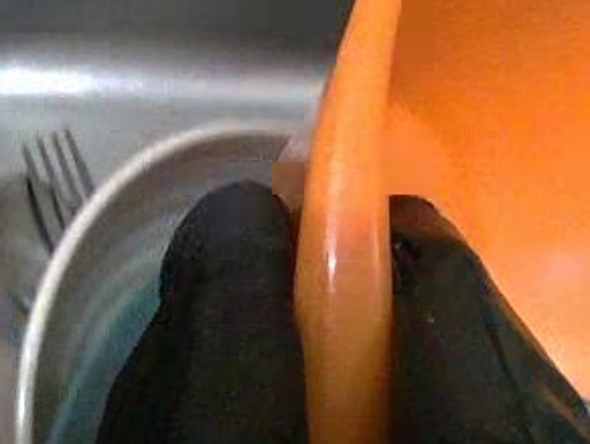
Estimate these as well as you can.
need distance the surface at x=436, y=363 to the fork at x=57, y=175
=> approx 24.6 cm
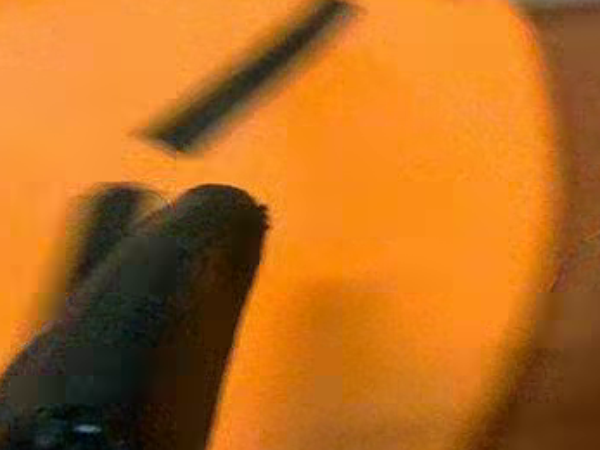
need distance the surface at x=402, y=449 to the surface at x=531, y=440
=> approx 2.5 cm
